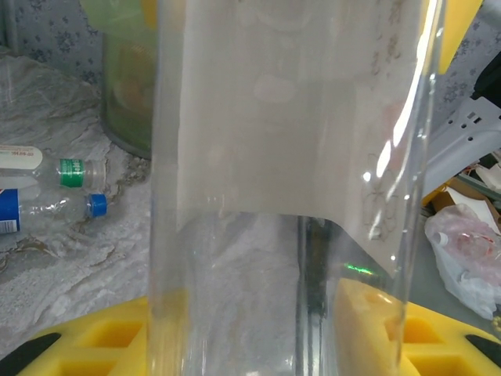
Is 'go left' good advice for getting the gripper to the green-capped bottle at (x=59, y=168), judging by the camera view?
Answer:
Yes.
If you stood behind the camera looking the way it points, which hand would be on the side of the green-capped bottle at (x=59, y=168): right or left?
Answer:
Left.
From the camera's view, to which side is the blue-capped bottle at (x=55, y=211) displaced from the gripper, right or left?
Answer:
Left.
